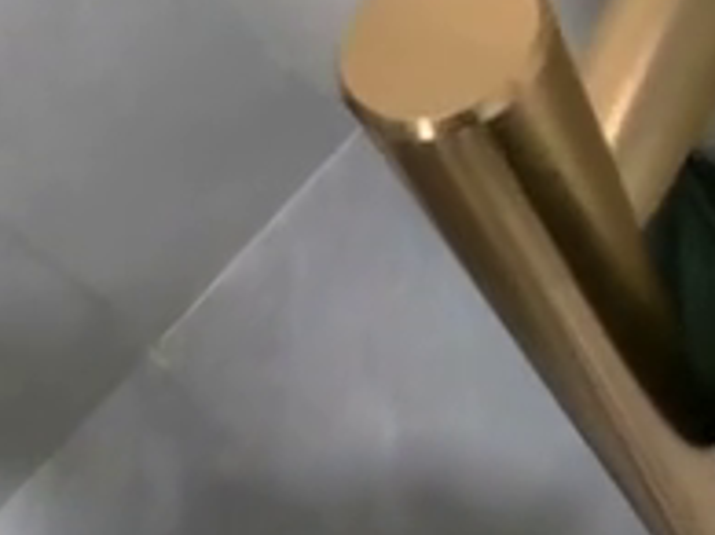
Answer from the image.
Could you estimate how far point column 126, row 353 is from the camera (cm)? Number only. 86.6
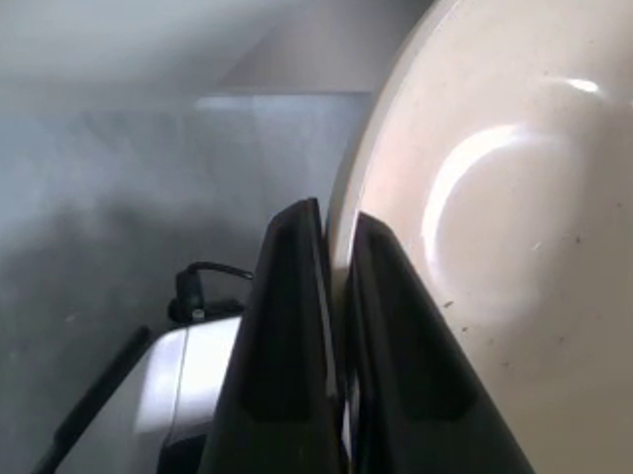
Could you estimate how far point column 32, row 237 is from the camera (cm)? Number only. 70.8
